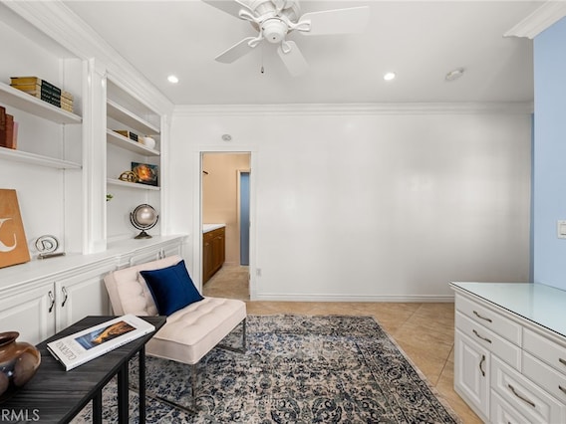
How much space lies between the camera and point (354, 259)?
3425 millimetres

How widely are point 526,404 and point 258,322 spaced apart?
209 cm

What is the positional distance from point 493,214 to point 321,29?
3331mm

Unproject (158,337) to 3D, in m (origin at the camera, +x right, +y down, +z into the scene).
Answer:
(-0.79, 0.80, 1.60)

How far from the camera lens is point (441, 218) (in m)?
3.40

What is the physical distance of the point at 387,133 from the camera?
3.38 m

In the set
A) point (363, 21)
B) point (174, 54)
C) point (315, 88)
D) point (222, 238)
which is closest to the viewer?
point (363, 21)

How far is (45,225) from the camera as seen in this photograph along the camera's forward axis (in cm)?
185

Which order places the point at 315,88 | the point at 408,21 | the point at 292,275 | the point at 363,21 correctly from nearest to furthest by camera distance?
1. the point at 363,21
2. the point at 408,21
3. the point at 315,88
4. the point at 292,275

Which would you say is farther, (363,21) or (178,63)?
(178,63)

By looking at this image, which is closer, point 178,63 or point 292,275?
point 178,63

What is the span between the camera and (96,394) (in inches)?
37.7

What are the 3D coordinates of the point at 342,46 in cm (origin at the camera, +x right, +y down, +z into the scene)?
(49, -138, 213)

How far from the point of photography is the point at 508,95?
10.1 ft

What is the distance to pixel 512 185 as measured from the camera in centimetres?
339

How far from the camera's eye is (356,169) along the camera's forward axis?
3397 mm

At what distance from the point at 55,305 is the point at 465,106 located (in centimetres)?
456

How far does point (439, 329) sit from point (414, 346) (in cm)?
53

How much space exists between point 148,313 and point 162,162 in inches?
79.6

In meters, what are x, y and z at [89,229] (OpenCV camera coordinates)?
(-1.54, 0.14, 2.00)

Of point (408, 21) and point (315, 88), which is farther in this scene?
point (315, 88)

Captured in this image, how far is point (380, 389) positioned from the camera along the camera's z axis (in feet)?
5.77

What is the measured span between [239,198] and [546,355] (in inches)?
191
